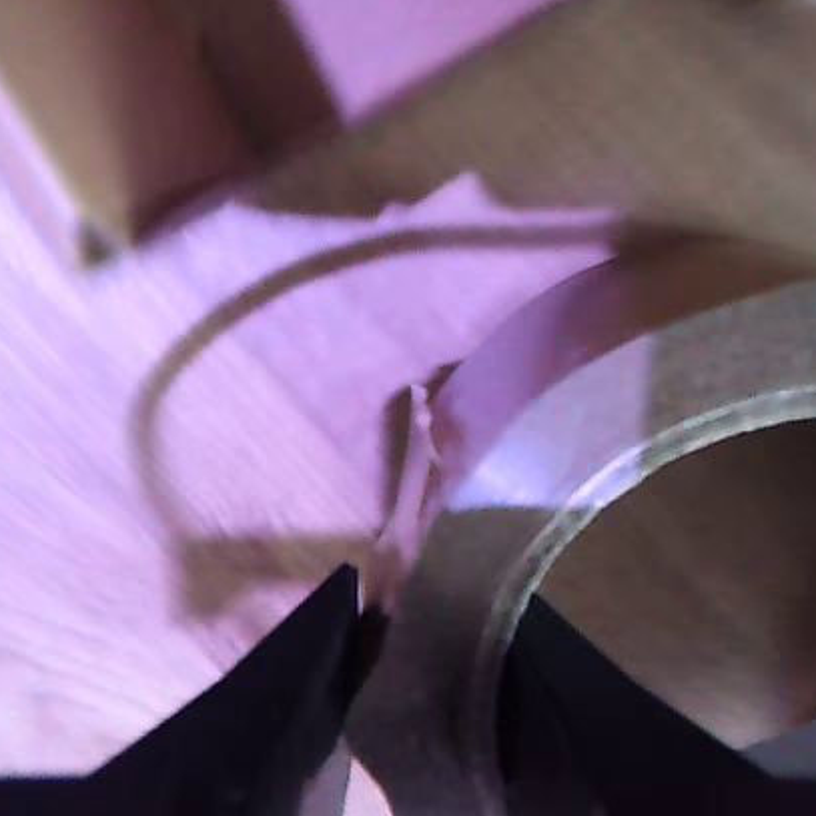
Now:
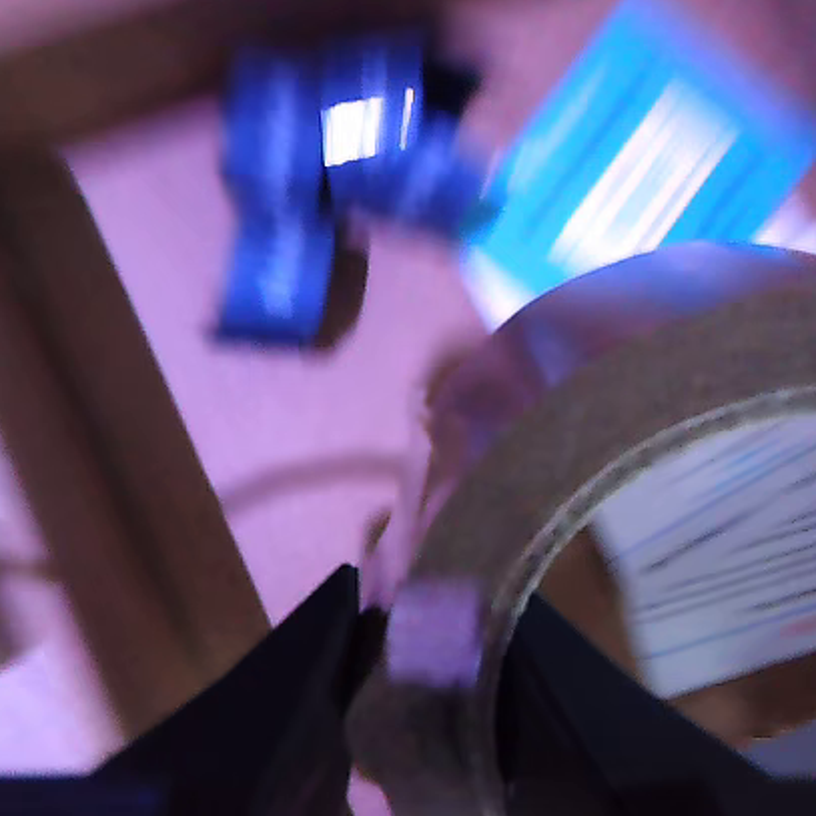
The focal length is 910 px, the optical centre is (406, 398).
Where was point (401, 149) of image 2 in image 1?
out of view
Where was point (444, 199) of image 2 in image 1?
out of view
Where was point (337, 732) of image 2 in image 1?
on the gripper
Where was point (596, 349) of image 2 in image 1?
moved
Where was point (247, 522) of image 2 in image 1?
out of view
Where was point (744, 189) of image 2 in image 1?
out of view
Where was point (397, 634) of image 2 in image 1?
moved
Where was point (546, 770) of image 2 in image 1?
on the gripper
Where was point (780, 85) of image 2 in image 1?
out of view
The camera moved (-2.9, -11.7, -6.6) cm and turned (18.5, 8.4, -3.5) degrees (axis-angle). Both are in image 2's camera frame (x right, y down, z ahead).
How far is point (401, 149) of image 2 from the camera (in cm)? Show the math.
In image 1: out of view, so can't triangulate
Estimated depth: about 19.3 cm
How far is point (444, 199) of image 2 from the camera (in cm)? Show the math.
In image 1: out of view, so can't triangulate
Estimated depth: about 20.1 cm
